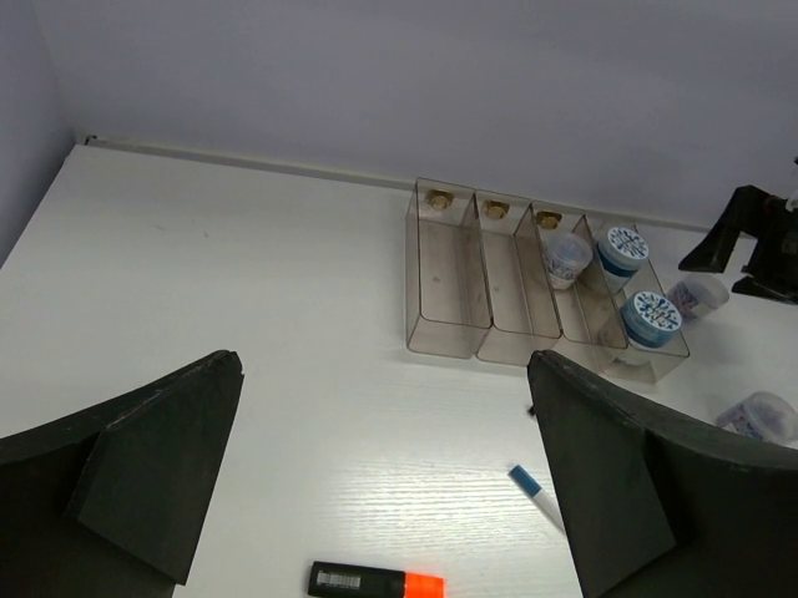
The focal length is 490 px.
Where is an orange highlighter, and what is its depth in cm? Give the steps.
Pixel: (333, 579)
Endpoints: (309, 579), (443, 579)
Size in pixels = 443 - 309 = 134 px
Physical size ~ 10.4 cm
Depth = focal length * physical size / size in pixels = 490 * 10.4 / 134 = 38.0 cm
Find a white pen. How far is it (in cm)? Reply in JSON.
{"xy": [521, 479], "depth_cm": 46.4}
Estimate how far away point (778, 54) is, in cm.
63.1
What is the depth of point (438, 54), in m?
0.61
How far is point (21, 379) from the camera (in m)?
0.42
